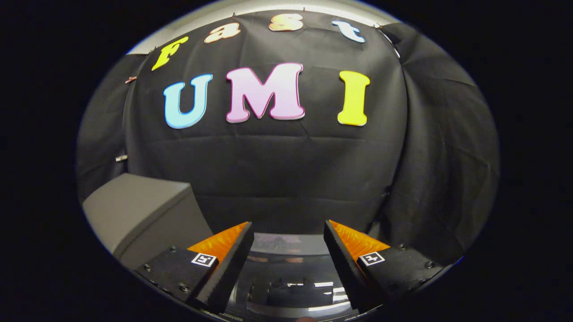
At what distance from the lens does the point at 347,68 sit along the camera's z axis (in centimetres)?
44.6

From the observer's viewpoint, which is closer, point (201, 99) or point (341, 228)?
point (341, 228)

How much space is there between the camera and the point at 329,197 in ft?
2.27

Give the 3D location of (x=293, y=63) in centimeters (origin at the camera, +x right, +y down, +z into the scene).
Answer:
(1.4, -48.5, 45.6)

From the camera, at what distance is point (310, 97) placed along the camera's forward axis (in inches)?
20.40

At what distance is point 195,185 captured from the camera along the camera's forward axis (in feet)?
2.29

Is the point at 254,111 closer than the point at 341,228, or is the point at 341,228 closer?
the point at 341,228

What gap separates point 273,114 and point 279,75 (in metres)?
0.20

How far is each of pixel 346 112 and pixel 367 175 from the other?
34.6 centimetres

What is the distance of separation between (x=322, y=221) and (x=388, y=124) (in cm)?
67.2

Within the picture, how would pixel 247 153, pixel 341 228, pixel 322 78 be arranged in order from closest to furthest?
pixel 341 228 → pixel 322 78 → pixel 247 153

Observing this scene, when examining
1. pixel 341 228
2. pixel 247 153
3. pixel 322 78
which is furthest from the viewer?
pixel 247 153

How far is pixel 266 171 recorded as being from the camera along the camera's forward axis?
0.65m

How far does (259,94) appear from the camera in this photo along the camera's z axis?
20.60 inches

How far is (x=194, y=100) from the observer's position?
1.728 feet

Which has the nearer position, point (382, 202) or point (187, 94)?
point (187, 94)

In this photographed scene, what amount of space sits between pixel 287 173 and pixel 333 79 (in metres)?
0.51

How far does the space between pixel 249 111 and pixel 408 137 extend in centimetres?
75.5

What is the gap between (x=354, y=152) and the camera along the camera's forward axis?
1.961 ft

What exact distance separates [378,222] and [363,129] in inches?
25.77

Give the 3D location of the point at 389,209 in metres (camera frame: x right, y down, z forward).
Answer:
(0.560, 0.280, 0.662)

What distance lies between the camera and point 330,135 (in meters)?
0.58

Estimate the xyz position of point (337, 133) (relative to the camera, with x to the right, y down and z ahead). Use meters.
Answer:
(0.194, -0.157, 0.573)
